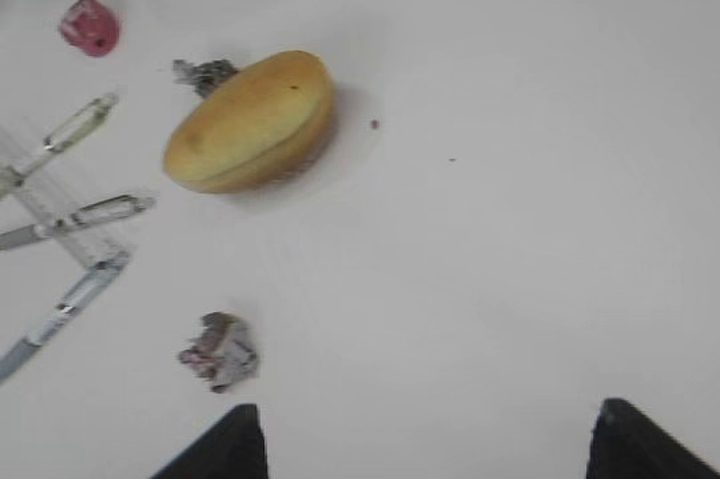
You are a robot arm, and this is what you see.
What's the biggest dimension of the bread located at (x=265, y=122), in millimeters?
~111 millimeters

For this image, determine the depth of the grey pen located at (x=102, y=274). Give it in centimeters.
~45.2 centimeters

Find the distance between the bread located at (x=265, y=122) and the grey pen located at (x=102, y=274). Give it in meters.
~0.172 meters

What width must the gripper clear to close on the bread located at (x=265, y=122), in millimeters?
~63 millimeters

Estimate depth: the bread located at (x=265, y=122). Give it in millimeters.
~378 millimeters

